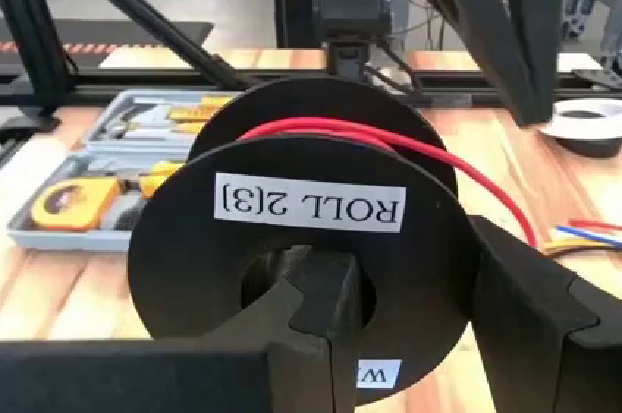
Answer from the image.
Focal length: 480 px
Need the white label at column 255, row 199's length. No need to be exact.
=> 3 centimeters
Let me know the depth of the white label at column 255, row 199. No need to be exact.
=> 8 centimeters
